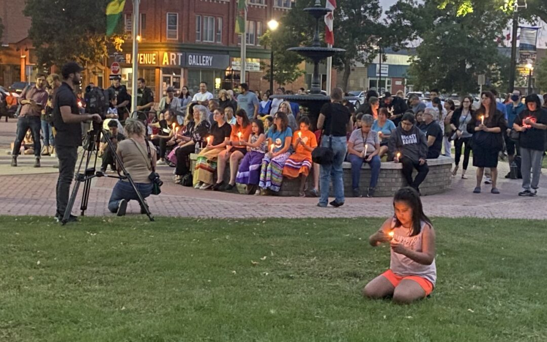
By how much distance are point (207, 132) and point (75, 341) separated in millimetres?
10246

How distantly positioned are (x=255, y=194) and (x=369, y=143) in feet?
7.50

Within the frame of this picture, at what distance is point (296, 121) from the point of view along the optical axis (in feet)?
48.0

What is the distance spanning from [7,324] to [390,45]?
153 feet

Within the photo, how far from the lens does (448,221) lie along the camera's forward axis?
10258 mm

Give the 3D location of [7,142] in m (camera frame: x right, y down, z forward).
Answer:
(-8.36, -0.91, 22.31)

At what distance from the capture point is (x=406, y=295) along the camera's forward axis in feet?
19.2

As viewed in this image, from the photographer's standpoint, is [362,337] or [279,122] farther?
[279,122]

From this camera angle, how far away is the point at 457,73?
49.6 meters

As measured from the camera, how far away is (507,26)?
45.3 meters

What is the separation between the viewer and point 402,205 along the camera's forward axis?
5.86 m

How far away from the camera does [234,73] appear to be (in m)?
55.2

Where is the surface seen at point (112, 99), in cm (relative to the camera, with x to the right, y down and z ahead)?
(-433, -194, 1911)

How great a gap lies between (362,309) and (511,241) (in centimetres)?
382

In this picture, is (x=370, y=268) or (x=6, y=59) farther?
(x=6, y=59)

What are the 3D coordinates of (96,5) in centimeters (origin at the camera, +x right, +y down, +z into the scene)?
(-1254, -1173, 5038)

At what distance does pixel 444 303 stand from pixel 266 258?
83.5 inches

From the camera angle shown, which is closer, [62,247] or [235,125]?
[62,247]

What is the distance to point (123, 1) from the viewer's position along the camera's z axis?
71.0ft

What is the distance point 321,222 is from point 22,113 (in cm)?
870

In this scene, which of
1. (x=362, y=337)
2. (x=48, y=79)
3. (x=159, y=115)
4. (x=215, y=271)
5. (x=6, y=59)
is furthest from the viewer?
(x=6, y=59)

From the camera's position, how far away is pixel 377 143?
13039mm

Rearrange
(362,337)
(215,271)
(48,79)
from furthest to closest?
(48,79)
(215,271)
(362,337)
